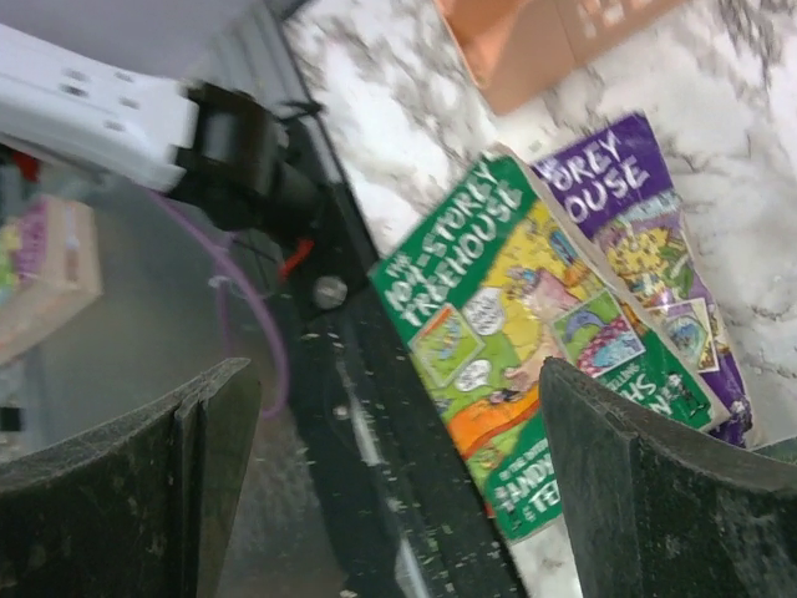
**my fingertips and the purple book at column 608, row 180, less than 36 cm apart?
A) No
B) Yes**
B

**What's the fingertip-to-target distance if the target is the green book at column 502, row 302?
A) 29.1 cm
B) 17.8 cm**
B

